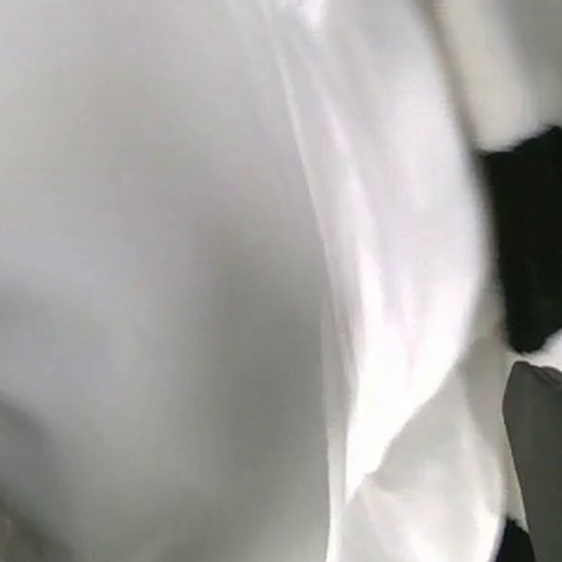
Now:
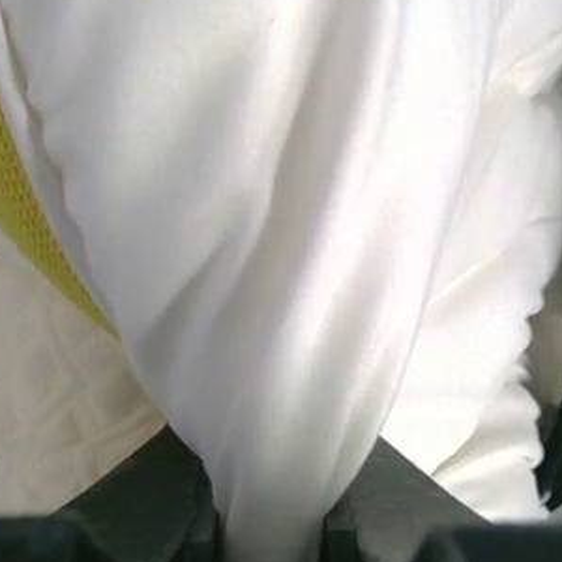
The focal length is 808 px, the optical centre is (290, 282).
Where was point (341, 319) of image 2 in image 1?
moved
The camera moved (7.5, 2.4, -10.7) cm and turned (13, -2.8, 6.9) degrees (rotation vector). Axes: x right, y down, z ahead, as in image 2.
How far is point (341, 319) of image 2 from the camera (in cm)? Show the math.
Match in image 1: it moved, so can't triangulate
Estimated depth ≈ 9.9 cm
